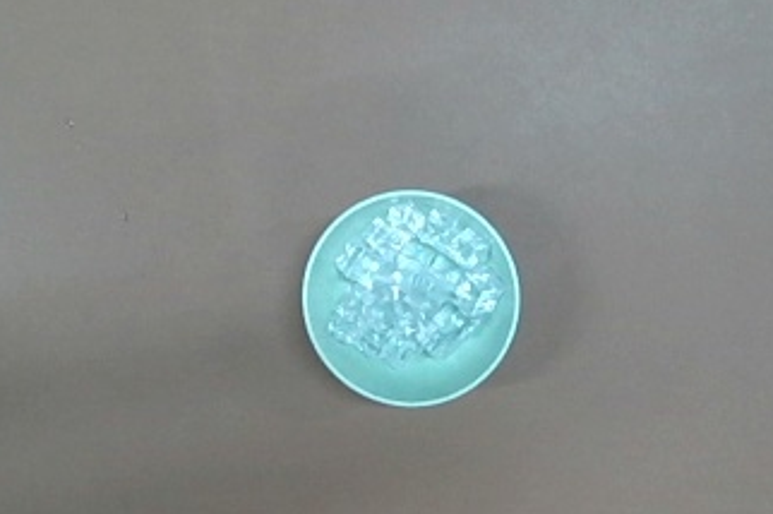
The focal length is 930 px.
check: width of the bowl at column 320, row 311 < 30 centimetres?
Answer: Yes.
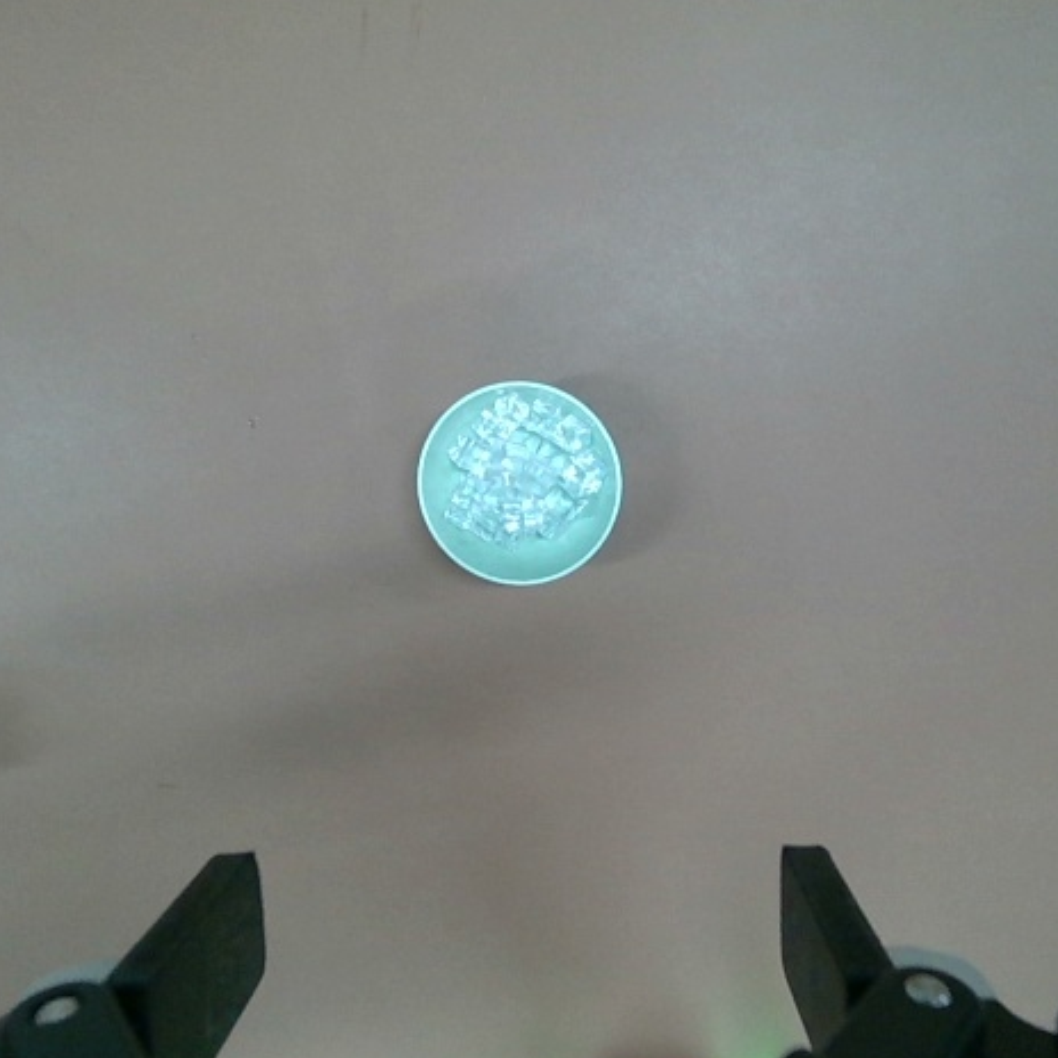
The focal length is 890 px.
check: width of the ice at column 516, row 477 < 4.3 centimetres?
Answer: No.
